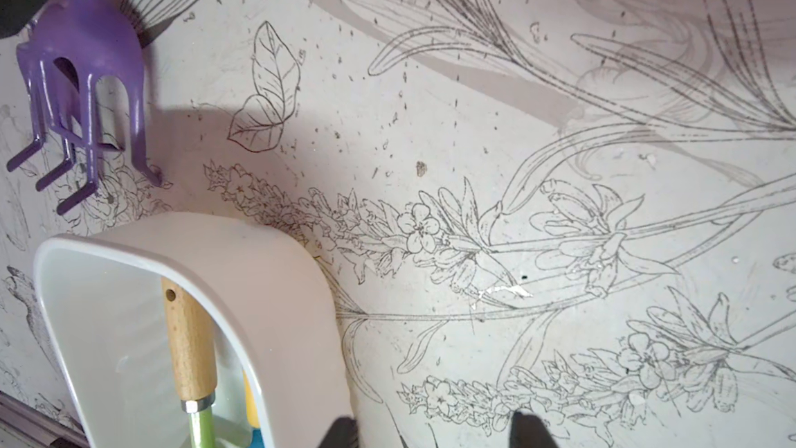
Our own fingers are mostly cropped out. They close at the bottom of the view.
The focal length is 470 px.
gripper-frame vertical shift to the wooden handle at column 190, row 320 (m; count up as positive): -0.10
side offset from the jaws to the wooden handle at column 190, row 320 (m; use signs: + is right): -0.14
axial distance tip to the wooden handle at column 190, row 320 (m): 0.14
